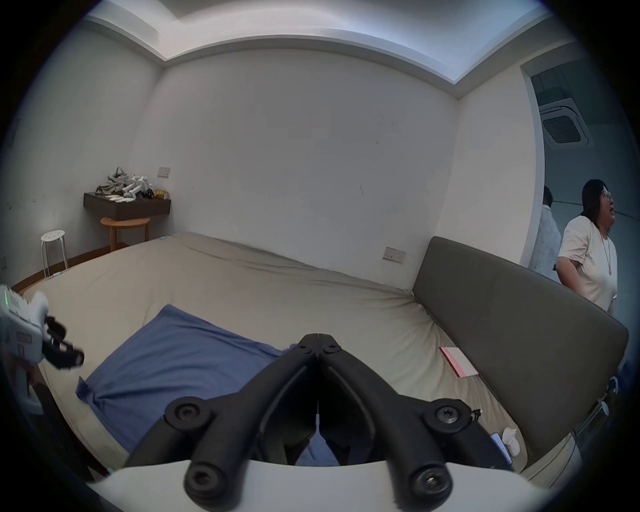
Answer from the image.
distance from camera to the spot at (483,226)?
I'd estimate 0.83 m.
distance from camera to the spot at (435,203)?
It's 1.29 m away.
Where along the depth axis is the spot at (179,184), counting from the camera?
I'd say 1.31 m.
